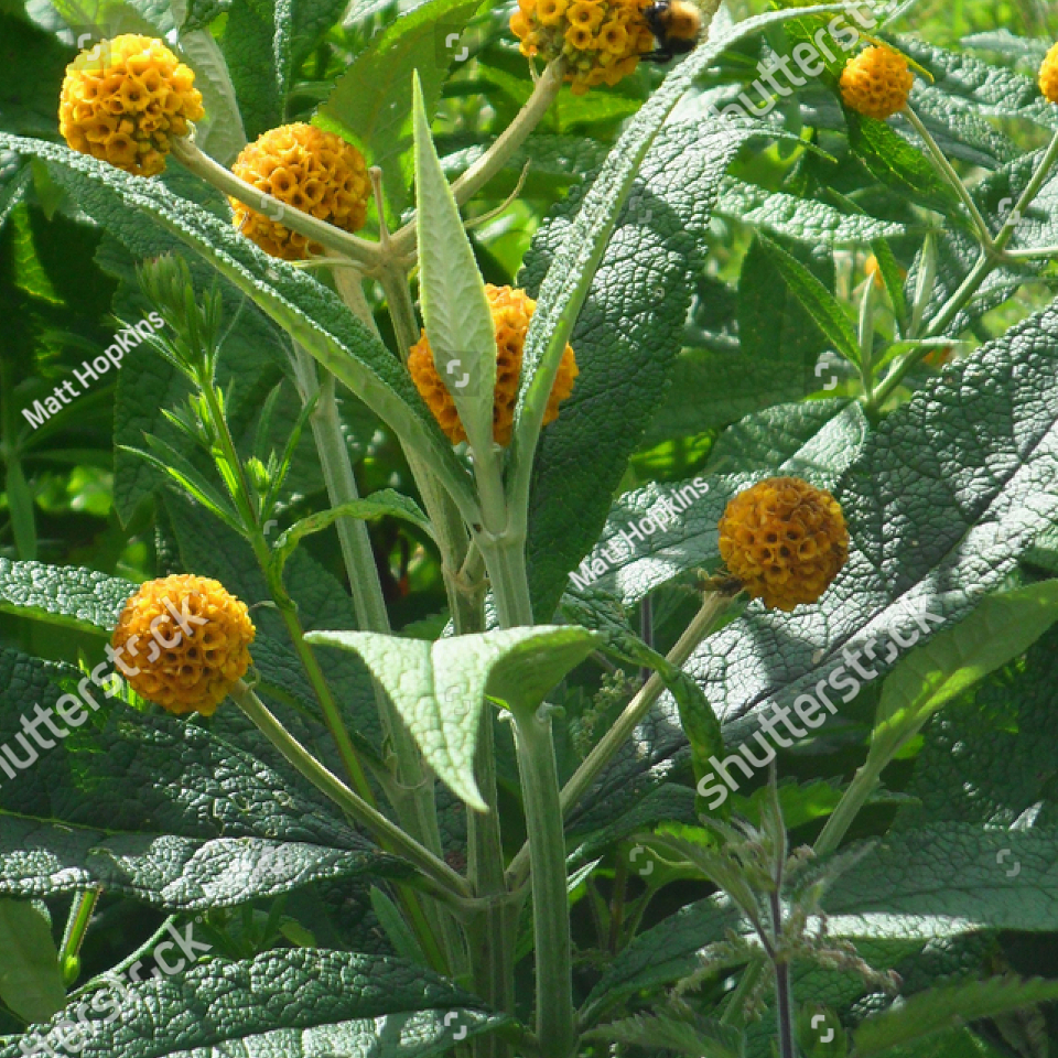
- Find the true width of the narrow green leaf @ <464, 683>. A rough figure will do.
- 20mm wide.
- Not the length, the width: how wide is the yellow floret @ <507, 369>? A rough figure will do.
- My estimate is 21mm.
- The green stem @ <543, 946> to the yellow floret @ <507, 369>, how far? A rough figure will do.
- Close to 84mm.
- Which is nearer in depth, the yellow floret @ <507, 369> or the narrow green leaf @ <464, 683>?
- The narrow green leaf, by the look of it.
